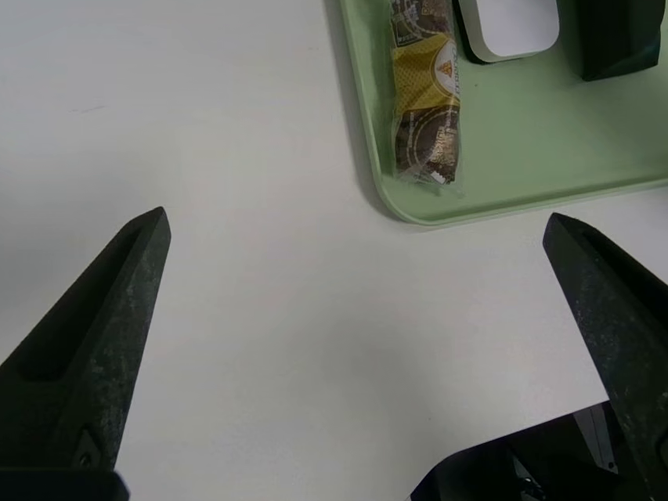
How far does the tabletop @ (254,334) lie from the point of view of this shot? I need it in centimetres.
Answer: 28.2cm
From the camera's point of view, how much farther is the spot at pixel (585,74) than the spot at pixel (183,55)? I need it in centimetres.
Answer: 8.0cm
Depth-wise, which is further back, the spot at pixel (3,405) or the spot at pixel (95,234)?
Answer: The spot at pixel (95,234)
Camera-to-spot at pixel (291,91) range? I need it in centimetres.
Answer: 29.6cm
Calculate the distance from the spot at pixel (183,55) to the tabletop @ (254,334). I need it in centimetres.
Answer: 16.1cm
Depth estimate for the spot at pixel (1,218), please. I need it in centimetres.
Answer: 24.4cm
What is the distance between the spot at pixel (95,234) and the spot at pixel (219,182), measured point to point? I need it in centimetres.
Answer: 7.0cm
